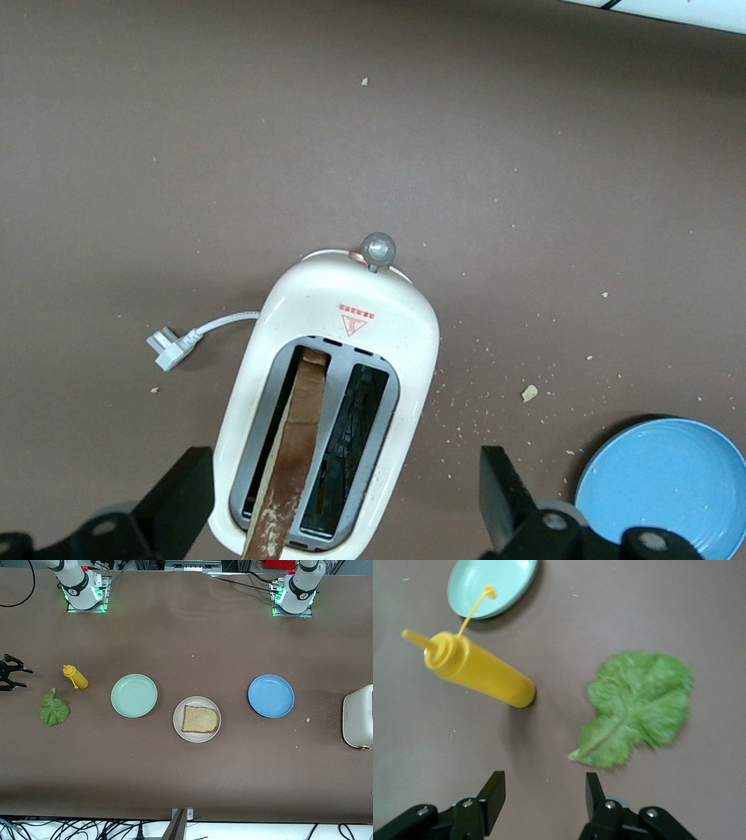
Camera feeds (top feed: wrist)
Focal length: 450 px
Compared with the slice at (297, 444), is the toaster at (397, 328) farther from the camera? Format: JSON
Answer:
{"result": true}
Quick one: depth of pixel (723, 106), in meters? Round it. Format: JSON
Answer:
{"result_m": 0.46}
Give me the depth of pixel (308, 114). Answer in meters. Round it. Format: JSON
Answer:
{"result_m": 0.44}
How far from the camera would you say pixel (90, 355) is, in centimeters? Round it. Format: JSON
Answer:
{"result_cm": 45}
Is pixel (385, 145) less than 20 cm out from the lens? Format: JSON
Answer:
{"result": false}
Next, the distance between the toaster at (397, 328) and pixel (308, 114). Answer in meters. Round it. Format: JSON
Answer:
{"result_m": 0.25}
